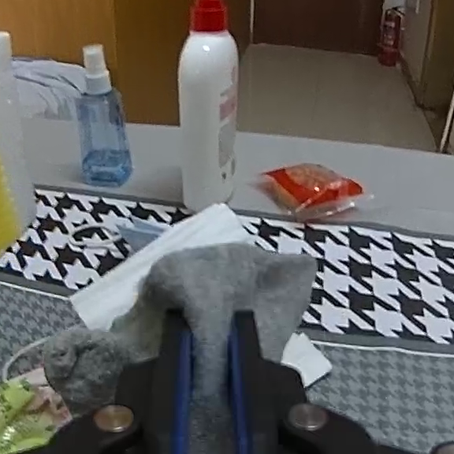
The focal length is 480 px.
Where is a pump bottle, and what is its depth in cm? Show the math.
Location: (208, 113)
Edges: (177, 87), (238, 84)
Span in pixels = √((238 - 177)² + (87 - 84)²) = 61 px
Real span ≈ 4.7 cm
Depth = focal length · real span / span in pixels = 480 · 4.7 / 61 = 37.0 cm
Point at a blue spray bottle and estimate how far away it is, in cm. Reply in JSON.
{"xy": [103, 128], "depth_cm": 42.1}
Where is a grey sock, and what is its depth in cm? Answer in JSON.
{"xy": [208, 318], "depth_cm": 10.7}
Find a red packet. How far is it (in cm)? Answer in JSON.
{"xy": [310, 187], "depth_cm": 39.3}
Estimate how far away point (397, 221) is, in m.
0.39
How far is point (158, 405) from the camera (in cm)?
7.8
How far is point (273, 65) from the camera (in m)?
3.23
